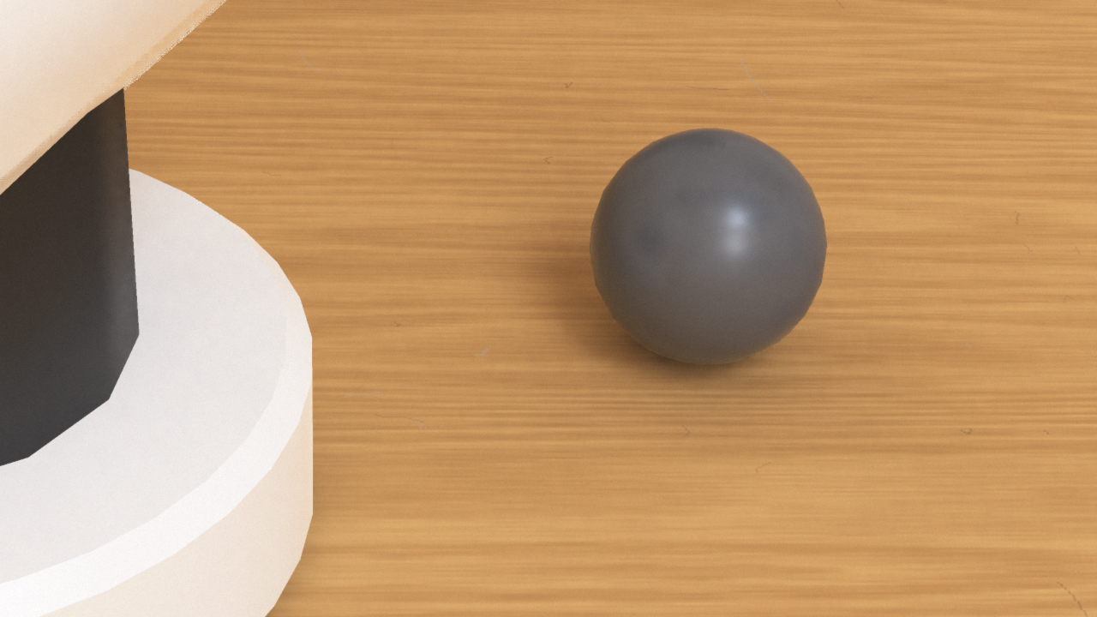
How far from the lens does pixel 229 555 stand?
30.9cm

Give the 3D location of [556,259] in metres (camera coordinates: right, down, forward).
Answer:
(0.002, -0.010, 0.421)

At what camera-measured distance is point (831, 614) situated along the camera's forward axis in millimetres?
340

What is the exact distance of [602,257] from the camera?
0.378 metres

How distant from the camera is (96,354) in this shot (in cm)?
31.1

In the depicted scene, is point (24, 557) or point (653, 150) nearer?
point (24, 557)

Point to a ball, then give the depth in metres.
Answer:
(708, 246), 0.366 metres

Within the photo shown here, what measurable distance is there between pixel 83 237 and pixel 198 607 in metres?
0.055

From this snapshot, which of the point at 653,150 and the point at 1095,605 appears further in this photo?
the point at 653,150

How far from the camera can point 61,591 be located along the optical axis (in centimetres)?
28.7

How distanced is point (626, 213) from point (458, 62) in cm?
12.4

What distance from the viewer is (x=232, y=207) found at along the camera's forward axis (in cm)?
42.9

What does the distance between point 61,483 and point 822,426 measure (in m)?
0.142

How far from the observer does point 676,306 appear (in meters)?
0.370

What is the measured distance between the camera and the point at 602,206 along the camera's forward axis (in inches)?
15.00

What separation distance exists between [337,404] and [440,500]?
0.032 meters

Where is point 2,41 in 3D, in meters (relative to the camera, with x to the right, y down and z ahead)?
(-0.062, -0.030, 0.243)

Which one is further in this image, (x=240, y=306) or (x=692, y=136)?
(x=692, y=136)
